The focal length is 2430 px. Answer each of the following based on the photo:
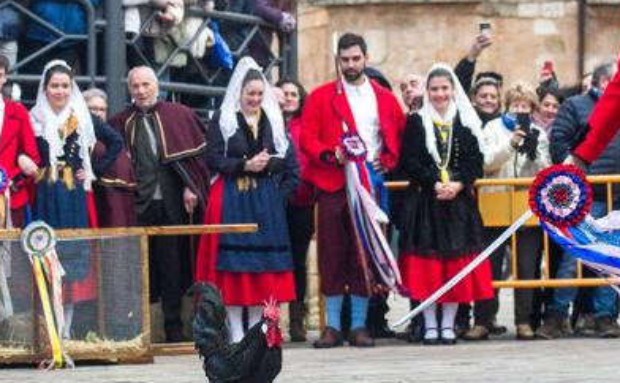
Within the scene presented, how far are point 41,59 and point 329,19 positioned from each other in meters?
22.7

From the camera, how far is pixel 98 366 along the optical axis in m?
14.1

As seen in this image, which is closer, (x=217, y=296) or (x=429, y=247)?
(x=217, y=296)

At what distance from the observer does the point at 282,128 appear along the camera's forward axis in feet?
51.7

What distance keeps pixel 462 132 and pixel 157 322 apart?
7.84 feet

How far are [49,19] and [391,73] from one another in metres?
22.5

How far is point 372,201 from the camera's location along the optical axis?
1596cm

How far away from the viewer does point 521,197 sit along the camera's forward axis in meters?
16.8

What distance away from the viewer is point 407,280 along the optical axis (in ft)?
53.1

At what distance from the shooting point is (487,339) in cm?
1676

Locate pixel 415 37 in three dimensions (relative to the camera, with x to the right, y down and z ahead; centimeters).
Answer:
(168, -246, 3870)

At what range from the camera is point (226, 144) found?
15.6 meters

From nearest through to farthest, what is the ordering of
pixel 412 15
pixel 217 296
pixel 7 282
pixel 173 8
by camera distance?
pixel 217 296, pixel 7 282, pixel 173 8, pixel 412 15

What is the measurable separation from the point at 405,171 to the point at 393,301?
28.6ft

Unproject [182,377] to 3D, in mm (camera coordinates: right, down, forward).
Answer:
(-677, 988, 12942)

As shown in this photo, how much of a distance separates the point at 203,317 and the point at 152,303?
6145 millimetres

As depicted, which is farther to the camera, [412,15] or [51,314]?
[412,15]

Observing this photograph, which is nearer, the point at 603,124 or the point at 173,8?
the point at 603,124

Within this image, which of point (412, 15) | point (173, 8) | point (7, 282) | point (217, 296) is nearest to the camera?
point (217, 296)

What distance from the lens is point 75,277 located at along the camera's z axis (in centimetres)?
1424

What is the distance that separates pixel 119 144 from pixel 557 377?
403cm

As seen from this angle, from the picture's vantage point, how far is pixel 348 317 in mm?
16552

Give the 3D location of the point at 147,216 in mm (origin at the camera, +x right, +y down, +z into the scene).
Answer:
(-1067, 161, 16024)
